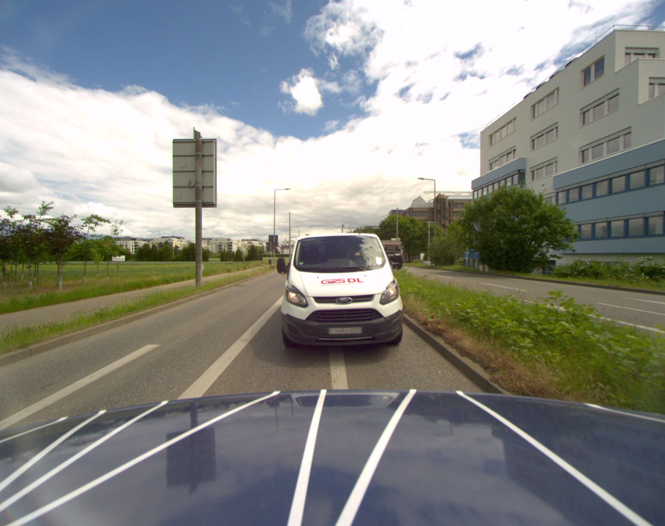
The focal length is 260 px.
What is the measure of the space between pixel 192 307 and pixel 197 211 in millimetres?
5961

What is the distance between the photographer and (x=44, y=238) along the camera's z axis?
16.0 metres

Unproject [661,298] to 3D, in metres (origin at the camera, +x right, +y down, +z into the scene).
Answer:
(11.16, 1.20, 9.39)

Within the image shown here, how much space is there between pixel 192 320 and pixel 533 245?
1956 centimetres

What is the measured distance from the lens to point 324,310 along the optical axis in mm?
3645

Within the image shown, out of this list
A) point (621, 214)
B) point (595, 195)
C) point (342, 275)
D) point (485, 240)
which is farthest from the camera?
point (595, 195)

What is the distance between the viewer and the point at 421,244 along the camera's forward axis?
68155 millimetres

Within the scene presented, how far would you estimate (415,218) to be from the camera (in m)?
76.4

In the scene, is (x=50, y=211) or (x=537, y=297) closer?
(x=537, y=297)

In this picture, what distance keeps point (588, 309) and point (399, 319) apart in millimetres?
7393

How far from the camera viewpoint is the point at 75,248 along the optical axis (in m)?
18.6

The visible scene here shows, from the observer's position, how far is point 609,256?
936 inches

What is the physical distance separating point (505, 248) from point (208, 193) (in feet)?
57.7

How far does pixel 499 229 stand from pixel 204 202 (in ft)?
60.4

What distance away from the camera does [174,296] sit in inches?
378

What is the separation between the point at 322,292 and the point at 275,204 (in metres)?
31.9

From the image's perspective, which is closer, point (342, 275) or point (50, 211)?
point (342, 275)

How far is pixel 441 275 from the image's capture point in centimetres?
1950

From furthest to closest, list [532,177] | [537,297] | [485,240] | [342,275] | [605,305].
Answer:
[532,177], [485,240], [537,297], [605,305], [342,275]

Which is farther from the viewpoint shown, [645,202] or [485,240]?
[645,202]

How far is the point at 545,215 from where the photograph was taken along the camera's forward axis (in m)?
15.8

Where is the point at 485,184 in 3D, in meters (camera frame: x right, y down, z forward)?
(22.42, -11.65, 39.61)

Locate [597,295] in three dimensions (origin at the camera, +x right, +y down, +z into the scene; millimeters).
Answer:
(9886, 1206, 10261)
